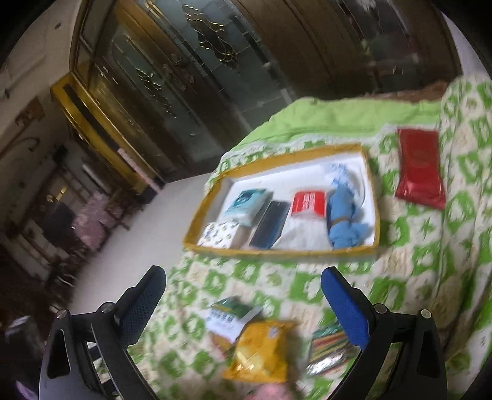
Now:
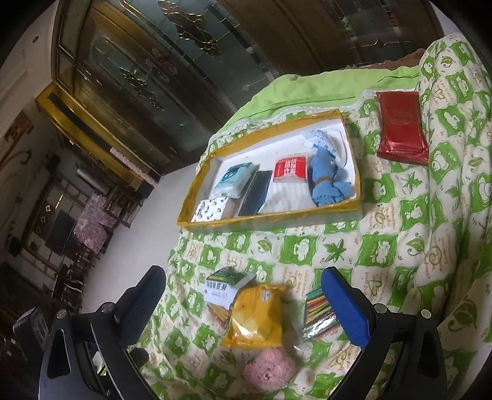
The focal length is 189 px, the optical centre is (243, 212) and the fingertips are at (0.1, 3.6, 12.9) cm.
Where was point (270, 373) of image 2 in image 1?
out of view
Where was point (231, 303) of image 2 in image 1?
[237, 336]
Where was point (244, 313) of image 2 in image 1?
[249, 348]
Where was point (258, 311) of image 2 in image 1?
[264, 347]
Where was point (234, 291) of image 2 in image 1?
[241, 325]
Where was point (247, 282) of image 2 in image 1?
[254, 315]
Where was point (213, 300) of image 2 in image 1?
[216, 329]
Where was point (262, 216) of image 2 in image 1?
[276, 252]
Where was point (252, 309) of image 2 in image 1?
[259, 345]
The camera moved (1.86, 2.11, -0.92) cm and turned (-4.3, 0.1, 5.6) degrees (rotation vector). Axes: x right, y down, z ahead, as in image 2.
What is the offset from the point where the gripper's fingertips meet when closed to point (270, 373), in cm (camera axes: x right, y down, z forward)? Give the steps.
Same point in image 1: out of view, so can't triangulate
Depth by eye ≈ 13.1 cm
Right of the camera ≈ 2.7 cm
Down from the camera ≈ 15.6 cm
Offset = (right, down, depth) - fingertips = (2.7, 15.6, 13.1) - (0.1, 3.6, 12.9) = (2.6, 12.0, 0.2) cm
Between the fingers? no
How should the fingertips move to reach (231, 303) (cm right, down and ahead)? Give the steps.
Same point in image 1: (237, 336)
Lens distortion: too large to triangulate
Depth by eye ≈ 18.8 cm
Right of the camera ≈ -1.3 cm
Down from the camera ≈ 9.9 cm
Offset = (right, down, depth) - fingertips = (-1.3, 9.9, 18.8) - (0.1, 3.6, 12.9) = (-1.4, 6.3, 5.9) cm
Between the fingers? no
